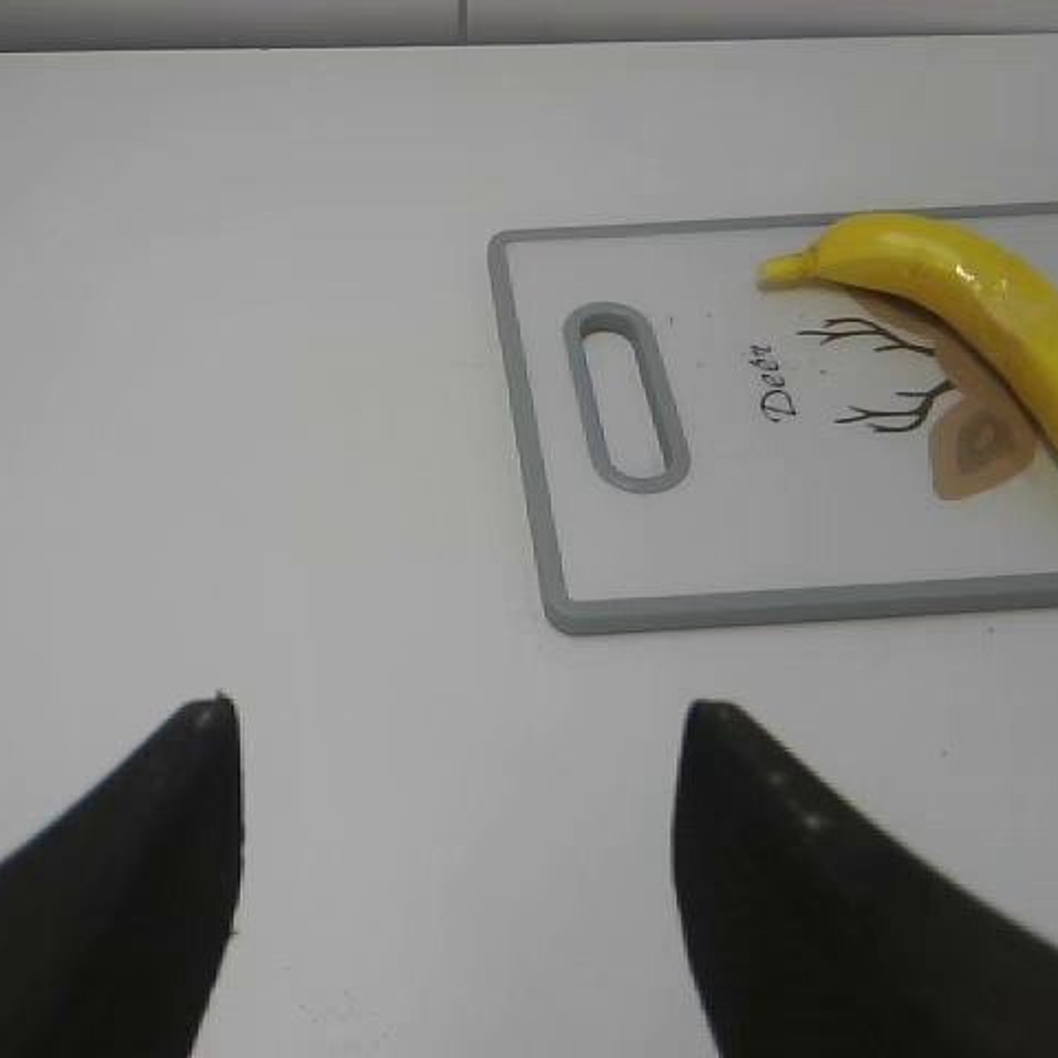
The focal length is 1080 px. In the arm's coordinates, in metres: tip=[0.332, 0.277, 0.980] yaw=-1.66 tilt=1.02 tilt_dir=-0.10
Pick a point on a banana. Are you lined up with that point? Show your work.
Banana: pixel (995, 331)
Where the gripper would land if it went straight down: below the image
Offset right in the image: about 0.231 m
Offset up in the image: about 0.287 m
Image right, in the arm's axes = (cos(yaw), sin(yaw)) = (cos(-1.66), sin(-1.66)) = (-0.089, -0.996)
Image up, in the arm's axes = (-sin(yaw), cos(yaw)) = (0.996, -0.089)
Move = offset right * image right + offset up * image up = 0.231 * (-0.089, -0.996) + 0.287 * (0.996, -0.089) = (0.265, -0.256) m
Goal = tip + move = (0.332, 0.277) + (0.265, -0.256) = (0.597, 0.021) m
Distance to move = sqrt(0.265^2 + (-0.256)^2) = 0.368 m
Lined up (within 0.02 m)? 0.368 >= 0.02, so no
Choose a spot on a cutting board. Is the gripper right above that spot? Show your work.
Cutting board: pixel (785, 602)
Where the gripper would land if it went straight down: below the image
Offset right in the image: about 0.127 m
Offset up in the image: about 0.165 m
Image right, in the arm's axes = (cos(yaw), sin(yaw)) = (cos(-1.66), sin(-1.66)) = (-0.089, -0.996)
Image up, in the arm's axes = (-sin(yaw), cos(yaw)) = (0.996, -0.089)
Move = offset right * image right + offset up * image up = 0.127 * (-0.089, -0.996) + 0.165 * (0.996, -0.089) = (0.153, -0.141) m
Goal = tip + move = (0.332, 0.277) + (0.153, -0.141) = (0.485, 0.136) m
Distance to move = sqrt(0.153^2 + (-0.141)^2) = 0.208 m
Lined up (within 0.02 m)? 0.208 >= 0.02, so no
